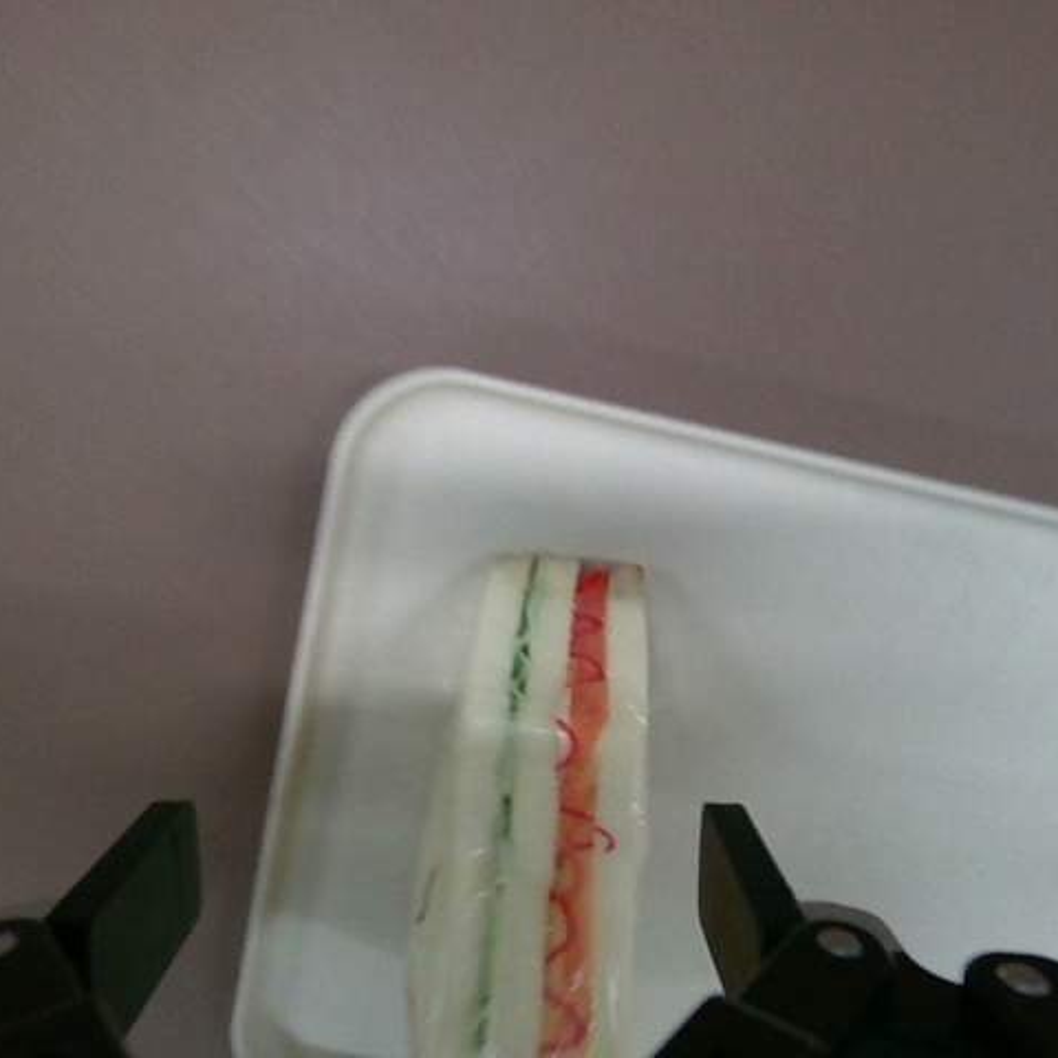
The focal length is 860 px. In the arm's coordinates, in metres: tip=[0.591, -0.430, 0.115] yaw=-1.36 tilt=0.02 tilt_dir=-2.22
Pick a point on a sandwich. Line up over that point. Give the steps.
Sandwich: pixel (545, 827)
Where the gripper would land: (470, 673)
Gap right in the image: about 0.019 m
Gap up in the image: about -0.032 m
Image right, in the arm's axes = (cos(yaw), sin(yaw)) = (cos(-1.36), sin(-1.36)) = (0.209, -0.978)
Image up, in the arm's axes = (-sin(yaw), cos(yaw)) = (0.978, 0.209)
Move = gap right * image right + gap up * image up = 0.019 * (0.209, -0.978) + (-0.032) * (0.978, 0.209) = (-0.027, -0.025) m
Goal = tip + move = (0.591, -0.430) + (-0.027, -0.025) = (0.564, -0.455) m
Distance to move = sqrt((-0.027)^2 + (-0.025)^2) = 0.037 m
Lined up before moving (within 0.02 m)? 0.037 >= 0.02, so no
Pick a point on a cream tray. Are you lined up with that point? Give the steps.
Cream tray: pixel (867, 640)
Where the gripper would land: (470, 673)
Gap right in the image: about 0.128 m
Gap up in the image: about -0.004 m
Image right, in the arm's axes = (cos(yaw), sin(yaw)) = (cos(-1.36), sin(-1.36)) = (0.209, -0.978)
Image up, in the arm's axes = (-sin(yaw), cos(yaw)) = (0.978, 0.209)
Move = gap right * image right + gap up * image up = 0.128 * (0.209, -0.978) + (-0.004) * (0.978, 0.209) = (0.023, -0.126) m
Goal = tip + move = (0.591, -0.430) + (0.023, -0.126) = (0.614, -0.556) m
Distance to move = sqrt(0.023^2 + (-0.126)^2) = 0.128 m
Lined up (within 0.02 m)? 0.128 >= 0.02, so no
